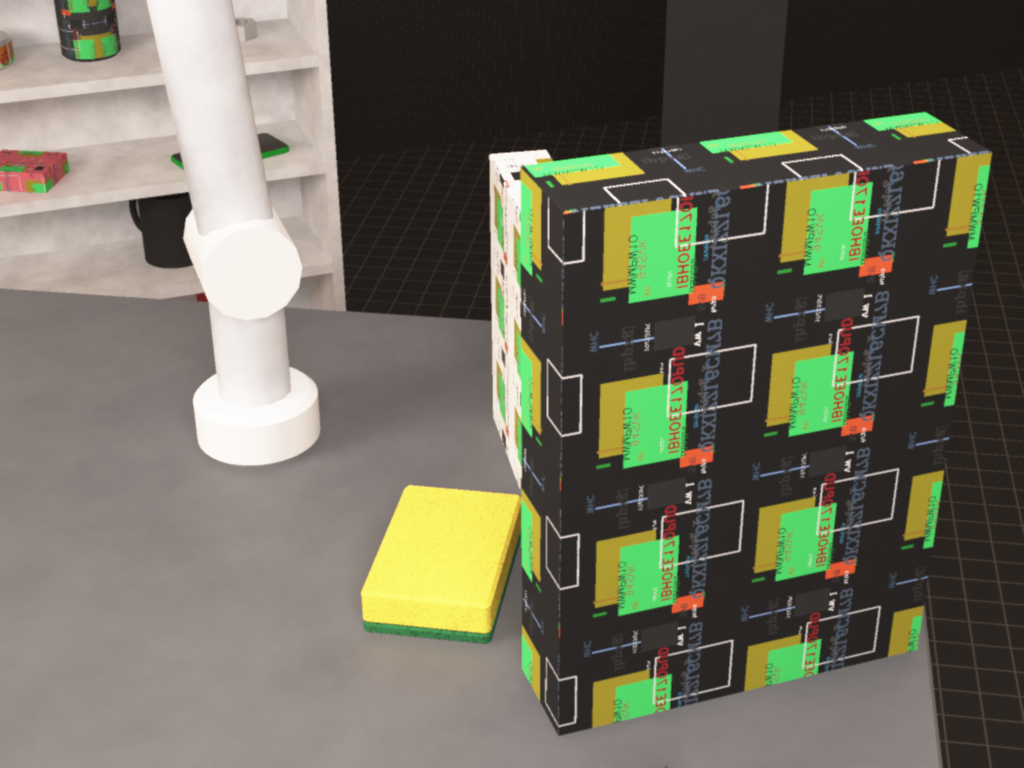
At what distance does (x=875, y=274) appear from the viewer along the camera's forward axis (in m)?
0.690

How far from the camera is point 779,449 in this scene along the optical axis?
71.9 cm

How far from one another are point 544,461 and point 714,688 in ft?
0.522

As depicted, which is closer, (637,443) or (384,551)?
(637,443)

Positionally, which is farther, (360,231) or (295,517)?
(360,231)

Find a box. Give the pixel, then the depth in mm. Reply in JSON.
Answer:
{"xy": [736, 407], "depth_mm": 699}

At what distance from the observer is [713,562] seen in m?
0.738

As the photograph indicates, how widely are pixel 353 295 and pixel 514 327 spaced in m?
1.886

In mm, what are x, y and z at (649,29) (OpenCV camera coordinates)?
(298, -768, 3441)

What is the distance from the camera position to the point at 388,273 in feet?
9.333

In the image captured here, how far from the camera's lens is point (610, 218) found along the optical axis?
63.3cm

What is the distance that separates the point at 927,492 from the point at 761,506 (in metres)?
0.090

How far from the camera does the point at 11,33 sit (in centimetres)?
205.1

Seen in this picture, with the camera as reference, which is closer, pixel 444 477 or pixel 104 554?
pixel 104 554

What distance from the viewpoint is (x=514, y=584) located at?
0.864 m

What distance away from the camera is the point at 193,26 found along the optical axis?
2.766 ft

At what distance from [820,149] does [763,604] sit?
8.70 inches

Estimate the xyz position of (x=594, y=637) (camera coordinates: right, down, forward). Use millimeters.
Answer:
(38, 117, 735)
